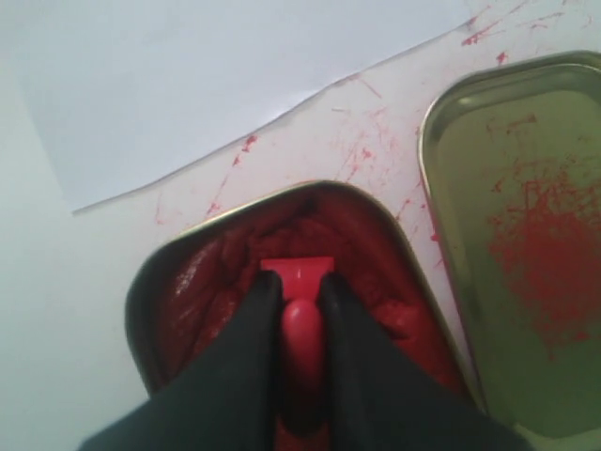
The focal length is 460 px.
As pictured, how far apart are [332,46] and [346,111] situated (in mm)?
24

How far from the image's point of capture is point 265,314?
10.2 centimetres

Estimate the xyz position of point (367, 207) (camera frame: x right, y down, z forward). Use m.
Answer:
(0.021, 0.000, 0.141)

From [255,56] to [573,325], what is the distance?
0.464 feet

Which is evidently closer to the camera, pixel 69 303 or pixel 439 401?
pixel 439 401

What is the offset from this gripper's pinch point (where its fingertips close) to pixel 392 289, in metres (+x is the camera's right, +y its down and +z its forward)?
(0.026, -0.009, 0.010)

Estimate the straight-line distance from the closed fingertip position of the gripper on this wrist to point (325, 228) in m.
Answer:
0.032

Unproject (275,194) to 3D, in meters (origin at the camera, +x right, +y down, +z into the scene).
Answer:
(-0.008, -0.004, 0.151)

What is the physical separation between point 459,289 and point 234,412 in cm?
10.6

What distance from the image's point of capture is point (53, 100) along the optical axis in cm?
15.8

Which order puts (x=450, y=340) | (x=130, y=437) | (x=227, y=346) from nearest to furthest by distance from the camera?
(x=130, y=437), (x=227, y=346), (x=450, y=340)

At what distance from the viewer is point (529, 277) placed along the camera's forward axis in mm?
158

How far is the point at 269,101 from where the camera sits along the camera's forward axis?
16.1 cm

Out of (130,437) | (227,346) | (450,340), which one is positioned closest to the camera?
(130,437)

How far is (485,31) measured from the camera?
167 millimetres

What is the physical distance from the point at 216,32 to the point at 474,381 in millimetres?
147

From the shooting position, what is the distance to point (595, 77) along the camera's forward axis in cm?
16.2

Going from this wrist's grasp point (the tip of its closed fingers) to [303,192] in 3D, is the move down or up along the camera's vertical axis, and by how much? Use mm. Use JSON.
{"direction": "up", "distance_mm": 36}

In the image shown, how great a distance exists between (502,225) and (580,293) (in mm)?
34

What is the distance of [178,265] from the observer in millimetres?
139

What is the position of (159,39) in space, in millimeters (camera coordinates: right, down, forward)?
(-49, -58, 162)

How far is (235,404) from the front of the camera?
70mm

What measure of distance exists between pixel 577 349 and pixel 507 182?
0.060 metres

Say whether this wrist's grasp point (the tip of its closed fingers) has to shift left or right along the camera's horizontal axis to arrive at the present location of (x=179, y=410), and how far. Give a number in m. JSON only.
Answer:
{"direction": "left", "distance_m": 0.017}

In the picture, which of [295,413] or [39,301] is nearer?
[295,413]

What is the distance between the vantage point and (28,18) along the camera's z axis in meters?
0.161
